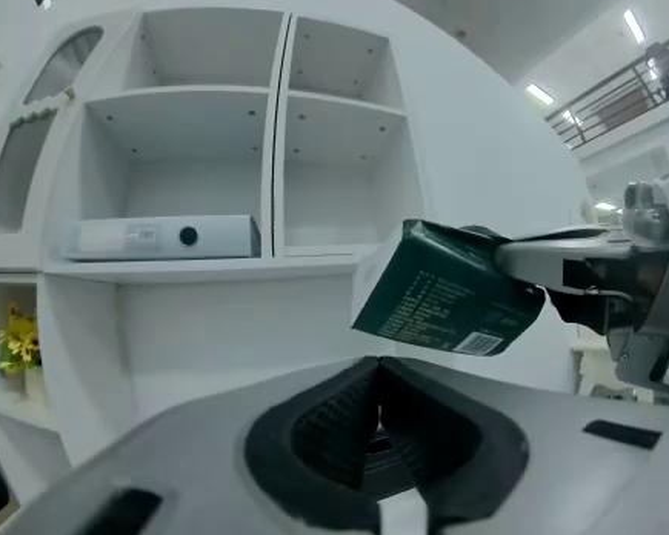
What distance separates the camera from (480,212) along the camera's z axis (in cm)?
75.7

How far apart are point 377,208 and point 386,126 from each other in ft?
0.71

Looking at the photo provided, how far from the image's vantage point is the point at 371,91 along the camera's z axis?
592mm

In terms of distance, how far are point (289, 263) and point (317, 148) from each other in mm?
358

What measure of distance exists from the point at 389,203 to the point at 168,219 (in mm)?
452

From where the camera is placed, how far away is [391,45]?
0.46m

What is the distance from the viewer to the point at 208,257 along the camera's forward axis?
0.32 metres

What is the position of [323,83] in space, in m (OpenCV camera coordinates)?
(-0.057, -0.594, 0.631)

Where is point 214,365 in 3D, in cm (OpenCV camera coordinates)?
(-28.5, 23.0, 51.8)

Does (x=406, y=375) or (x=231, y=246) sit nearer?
(x=406, y=375)

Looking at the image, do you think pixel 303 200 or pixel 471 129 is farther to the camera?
pixel 471 129

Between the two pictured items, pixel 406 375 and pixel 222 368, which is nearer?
pixel 406 375

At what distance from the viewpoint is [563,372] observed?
774 mm

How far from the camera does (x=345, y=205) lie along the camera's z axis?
2.063 feet

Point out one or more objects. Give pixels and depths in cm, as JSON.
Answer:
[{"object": "pack", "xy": [445, 291], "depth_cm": 15.3}]

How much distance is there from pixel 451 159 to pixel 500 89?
940 mm

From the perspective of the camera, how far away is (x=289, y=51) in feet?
1.25

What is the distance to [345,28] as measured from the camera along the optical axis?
0.43 m
